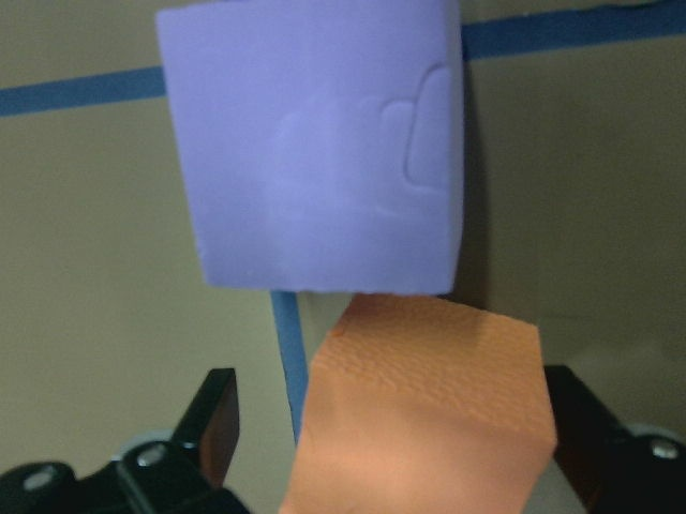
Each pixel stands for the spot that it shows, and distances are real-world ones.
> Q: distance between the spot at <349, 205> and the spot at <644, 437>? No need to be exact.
79 mm
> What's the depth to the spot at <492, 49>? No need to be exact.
142 mm
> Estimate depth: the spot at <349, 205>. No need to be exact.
104 mm
